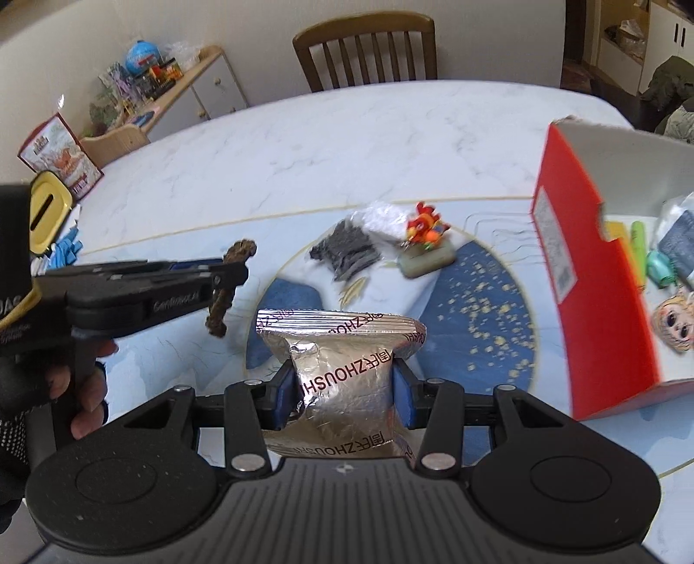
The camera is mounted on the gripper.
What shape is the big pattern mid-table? It is a circle.
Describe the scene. A black gripper holds a shiny foil packet over a white table with a blue and gold pattern. A few small items lie in the middle, an open red and white box of things stands on the right, and another black gripper is held by a hand on the left. A wooden chair and cabinets are in the background.
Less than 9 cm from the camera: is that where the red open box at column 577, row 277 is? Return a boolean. false
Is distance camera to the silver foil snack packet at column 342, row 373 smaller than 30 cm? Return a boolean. true
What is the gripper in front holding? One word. Packet
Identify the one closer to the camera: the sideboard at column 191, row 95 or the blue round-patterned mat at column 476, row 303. Pretty sure it's the blue round-patterned mat.
